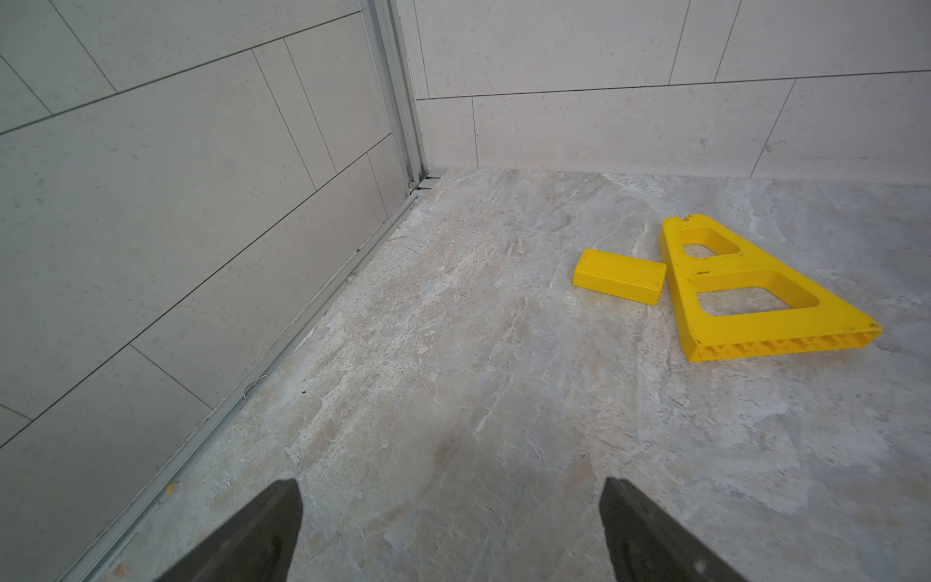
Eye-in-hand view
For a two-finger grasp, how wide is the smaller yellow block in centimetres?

3.0 centimeters.

